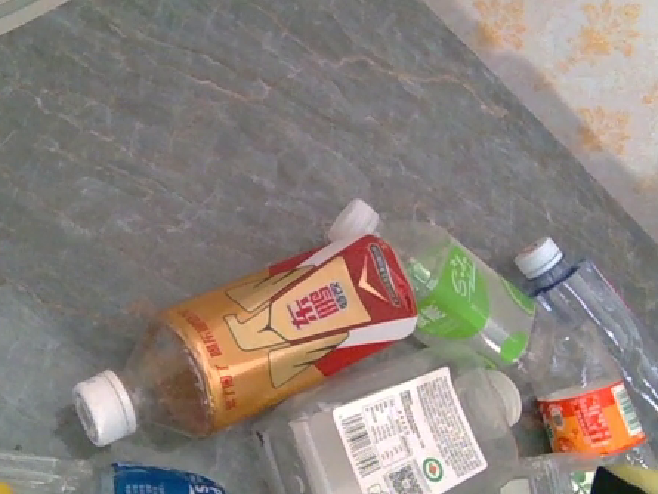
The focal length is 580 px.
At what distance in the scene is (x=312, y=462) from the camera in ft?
0.893

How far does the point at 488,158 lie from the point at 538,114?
110mm

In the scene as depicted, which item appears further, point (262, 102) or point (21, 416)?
point (262, 102)

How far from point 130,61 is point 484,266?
26.4 cm

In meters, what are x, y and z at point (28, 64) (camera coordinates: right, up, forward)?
(-0.177, 0.108, 0.337)

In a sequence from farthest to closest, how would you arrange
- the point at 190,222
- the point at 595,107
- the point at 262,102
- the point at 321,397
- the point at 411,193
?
the point at 595,107 → the point at 411,193 → the point at 262,102 → the point at 190,222 → the point at 321,397

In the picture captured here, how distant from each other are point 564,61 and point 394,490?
43.9 cm

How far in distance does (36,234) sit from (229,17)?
23.0 cm

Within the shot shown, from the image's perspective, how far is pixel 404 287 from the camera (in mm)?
327

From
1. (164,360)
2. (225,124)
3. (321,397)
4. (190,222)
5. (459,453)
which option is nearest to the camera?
(164,360)

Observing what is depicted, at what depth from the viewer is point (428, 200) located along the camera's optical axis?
18.36 inches

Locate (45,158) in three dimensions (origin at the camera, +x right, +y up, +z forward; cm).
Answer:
(-15.9, 4.9, 31.8)

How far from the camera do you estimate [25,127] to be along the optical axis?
0.320 meters

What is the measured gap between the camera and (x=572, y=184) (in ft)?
1.914

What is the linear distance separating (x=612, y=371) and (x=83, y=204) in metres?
0.358

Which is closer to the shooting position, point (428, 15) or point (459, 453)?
point (459, 453)

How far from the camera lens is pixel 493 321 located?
0.363 m

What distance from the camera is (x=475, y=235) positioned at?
0.477 m

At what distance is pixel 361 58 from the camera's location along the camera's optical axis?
496 mm

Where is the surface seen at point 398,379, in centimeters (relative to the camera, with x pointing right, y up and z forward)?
(3.7, -7.2, 31.4)

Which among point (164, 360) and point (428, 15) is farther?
point (428, 15)

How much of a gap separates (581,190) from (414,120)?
7.97 inches

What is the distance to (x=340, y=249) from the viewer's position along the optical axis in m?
0.318
